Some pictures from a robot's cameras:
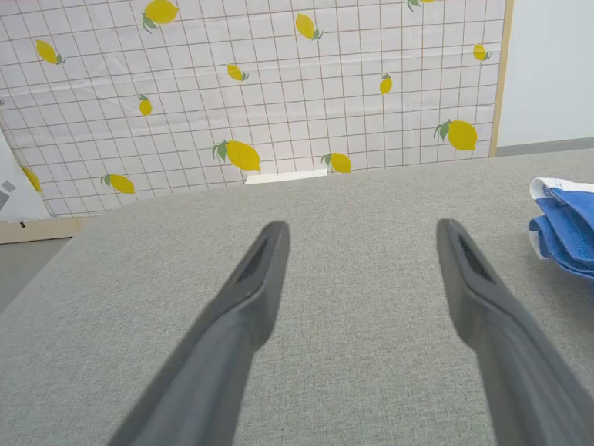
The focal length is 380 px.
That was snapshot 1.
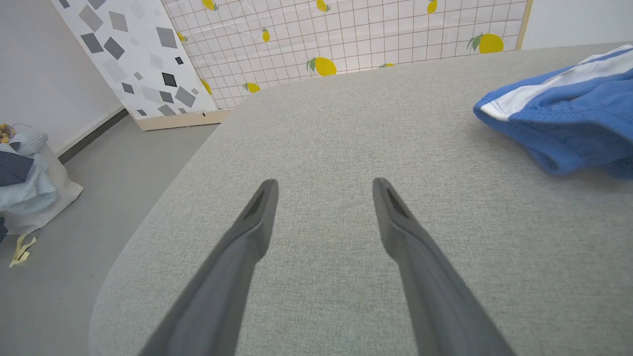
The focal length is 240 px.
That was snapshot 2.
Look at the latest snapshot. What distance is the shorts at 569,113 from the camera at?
176 mm or so.
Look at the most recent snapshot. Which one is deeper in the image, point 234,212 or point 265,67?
Point 265,67 is farther.
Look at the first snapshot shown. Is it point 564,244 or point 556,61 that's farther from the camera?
The more distant is point 556,61.
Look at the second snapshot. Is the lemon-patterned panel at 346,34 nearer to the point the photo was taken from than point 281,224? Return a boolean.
false
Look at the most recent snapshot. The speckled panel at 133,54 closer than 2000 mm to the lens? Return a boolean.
true
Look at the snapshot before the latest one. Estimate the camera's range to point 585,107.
Approximately 1028 mm.
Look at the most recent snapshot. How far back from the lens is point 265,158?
It's roughly 314 mm from the lens.
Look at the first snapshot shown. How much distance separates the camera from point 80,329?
About 337 mm.
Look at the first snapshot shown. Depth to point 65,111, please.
Depth: 982 mm.
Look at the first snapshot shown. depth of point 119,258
That's 417 mm.
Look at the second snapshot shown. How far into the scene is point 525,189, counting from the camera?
Roughly 197 mm.
